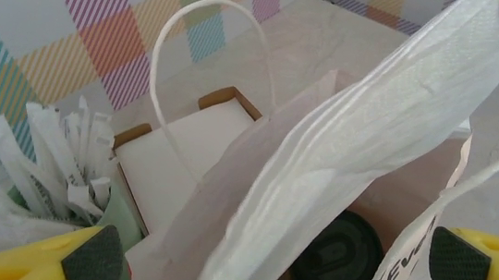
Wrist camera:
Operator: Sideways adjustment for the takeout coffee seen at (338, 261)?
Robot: Right: 6.0 cm
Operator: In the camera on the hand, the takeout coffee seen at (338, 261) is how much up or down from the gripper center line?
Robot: Down: 19.8 cm
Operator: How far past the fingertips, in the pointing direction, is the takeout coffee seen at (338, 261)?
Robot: 16.8 cm
